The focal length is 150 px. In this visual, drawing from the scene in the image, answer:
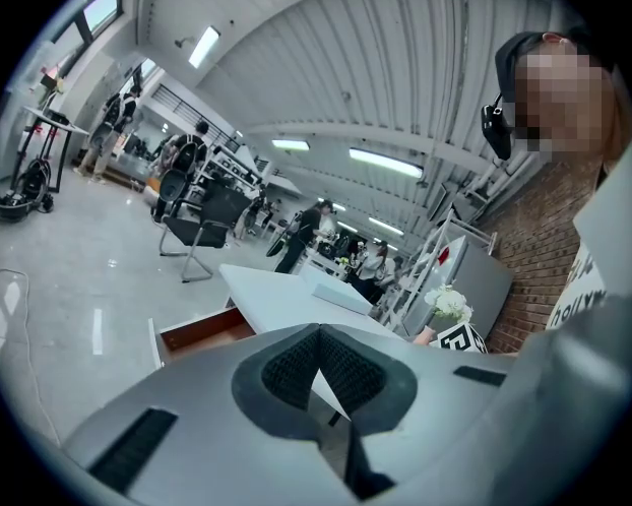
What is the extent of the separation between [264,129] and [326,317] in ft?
14.550

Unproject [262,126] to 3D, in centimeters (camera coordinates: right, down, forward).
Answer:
(-138.2, -324.2, 315.4)

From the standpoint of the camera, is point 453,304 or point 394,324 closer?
point 453,304

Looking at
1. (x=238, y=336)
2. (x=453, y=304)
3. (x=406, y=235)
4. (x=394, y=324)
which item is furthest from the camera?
(x=406, y=235)

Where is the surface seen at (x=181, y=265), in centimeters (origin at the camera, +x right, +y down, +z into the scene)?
(-143.8, 14.5, 134.5)

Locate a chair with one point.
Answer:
[198, 219]

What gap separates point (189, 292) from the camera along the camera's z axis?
112.7cm

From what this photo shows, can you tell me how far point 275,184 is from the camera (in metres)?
5.021

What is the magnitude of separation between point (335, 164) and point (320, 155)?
440 mm

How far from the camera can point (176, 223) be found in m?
1.154

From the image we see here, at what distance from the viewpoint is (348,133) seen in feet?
6.980

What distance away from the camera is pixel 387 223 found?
14.731 feet

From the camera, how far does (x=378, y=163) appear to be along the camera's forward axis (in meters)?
2.119

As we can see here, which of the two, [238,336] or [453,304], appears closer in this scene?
[453,304]

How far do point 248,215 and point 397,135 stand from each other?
3.443 metres

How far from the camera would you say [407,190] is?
2968 millimetres

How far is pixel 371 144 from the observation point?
2.289 meters

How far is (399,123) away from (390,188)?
6.104 feet
